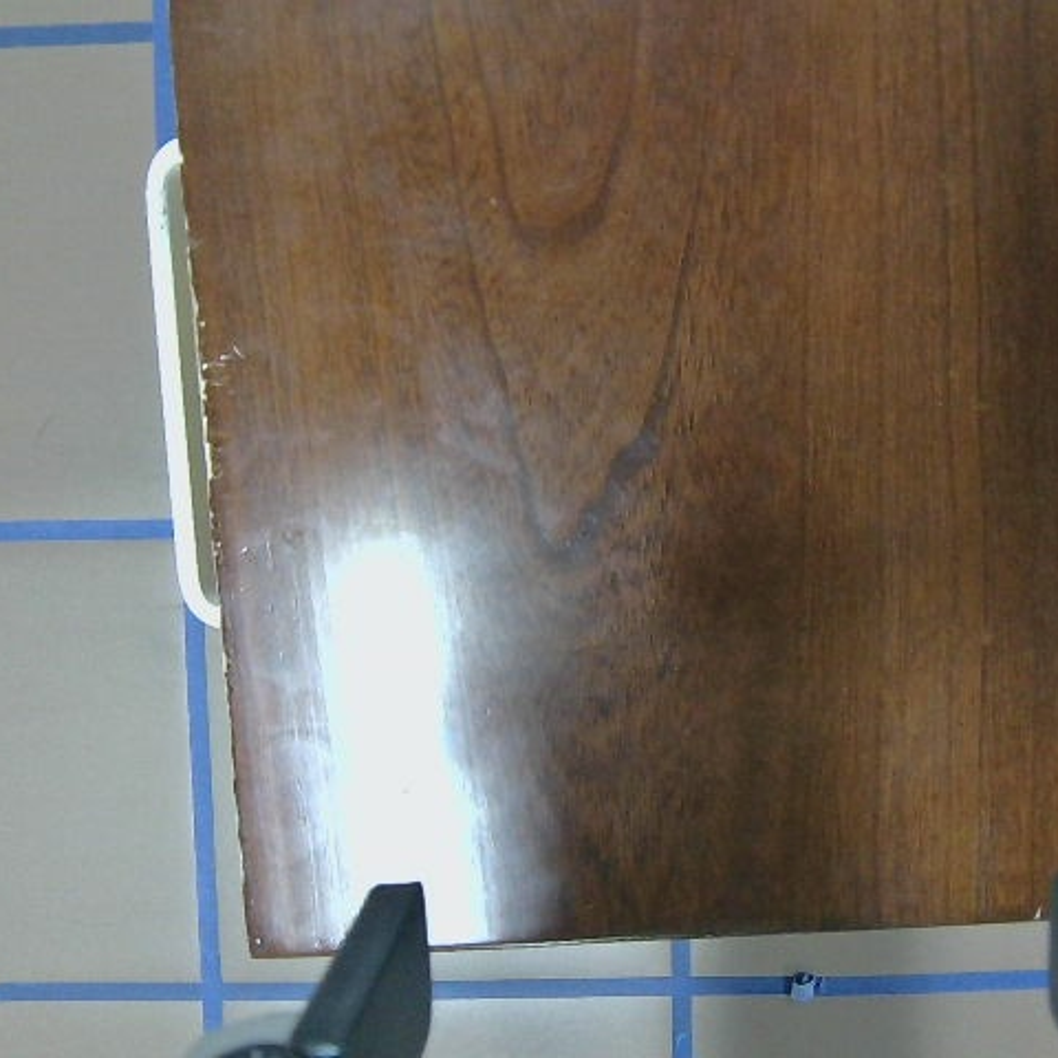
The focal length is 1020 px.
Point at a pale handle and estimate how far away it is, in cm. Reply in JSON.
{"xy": [173, 373], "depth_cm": 38.0}
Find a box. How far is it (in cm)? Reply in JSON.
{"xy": [803, 986], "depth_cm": 52.1}
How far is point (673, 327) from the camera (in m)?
0.29
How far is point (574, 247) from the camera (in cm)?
29.0
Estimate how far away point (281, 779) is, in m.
0.30
